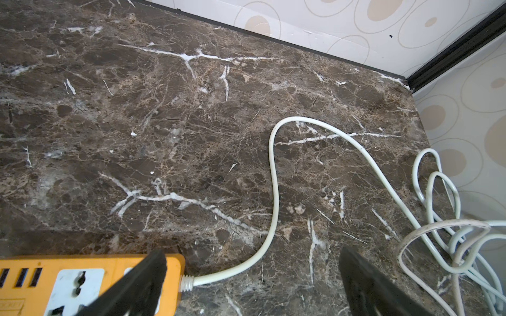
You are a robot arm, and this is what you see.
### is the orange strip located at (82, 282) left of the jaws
Yes.

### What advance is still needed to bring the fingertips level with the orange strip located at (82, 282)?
Roughly 3.0 cm.

